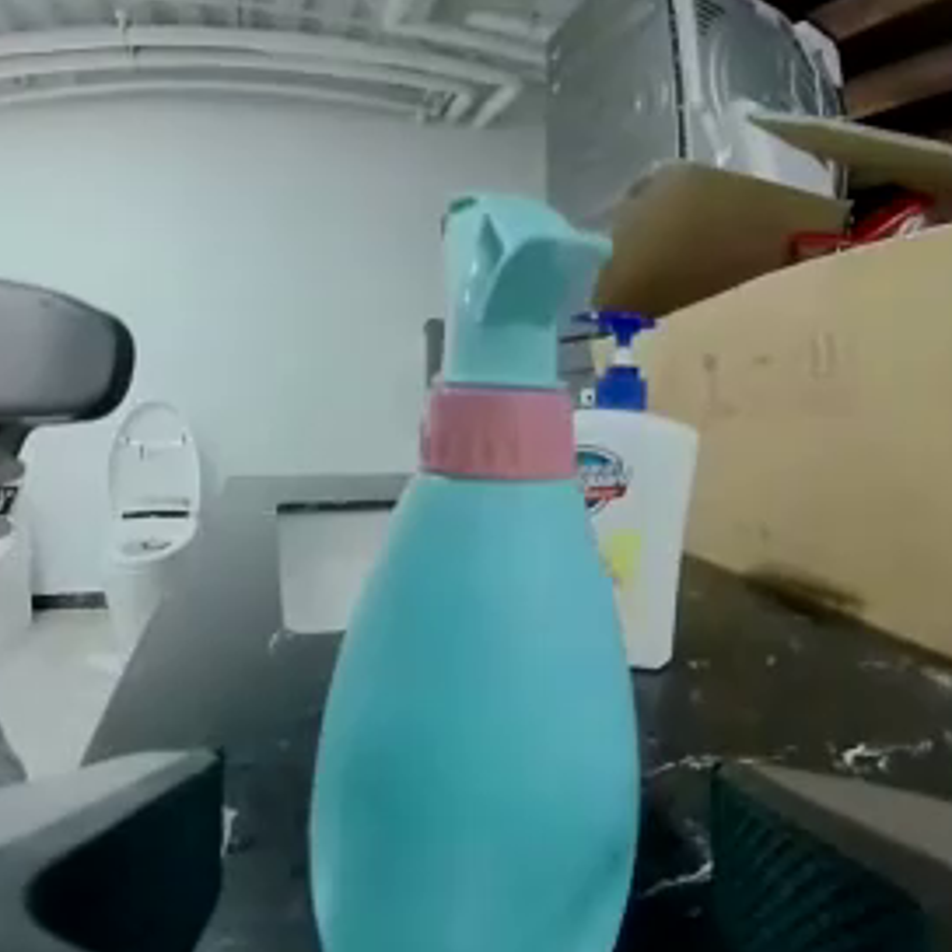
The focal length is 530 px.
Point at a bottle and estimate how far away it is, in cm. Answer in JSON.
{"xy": [481, 736], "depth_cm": 9.0}
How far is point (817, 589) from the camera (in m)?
0.384
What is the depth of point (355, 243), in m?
2.402
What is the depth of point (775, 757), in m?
0.204
